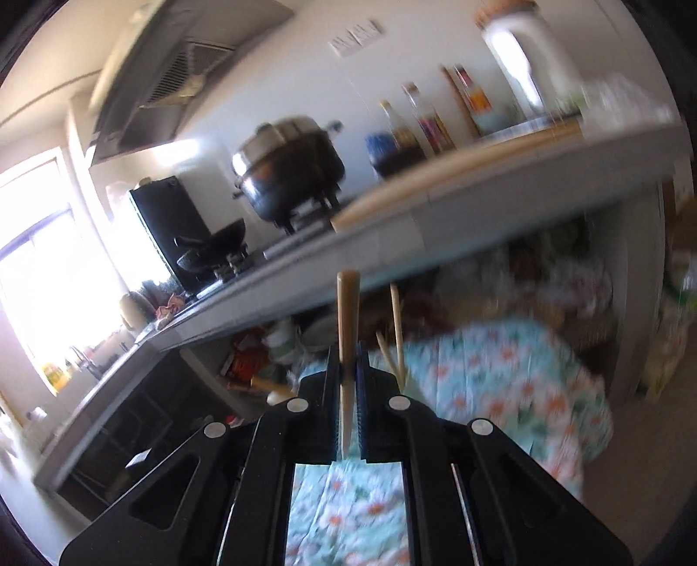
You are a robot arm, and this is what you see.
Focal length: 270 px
1. Give me the range from the camera to the surface at (137, 141). (in cm)
79.7
2. What's the z-distance of the surface at (260, 182) from the camera (cm)?
57.9
3. The surface at (531, 332) is how far from the surface at (567, 353) (cm)?
9.6
4. What depth does the camera see the surface at (531, 332) at (cm)?
38.3
5. From the camera, how far is the surface at (567, 353) (cm)?
35.3
6. Which would the camera see as farther away: the surface at (228, 196) or the surface at (191, 87)?
surface at (228, 196)
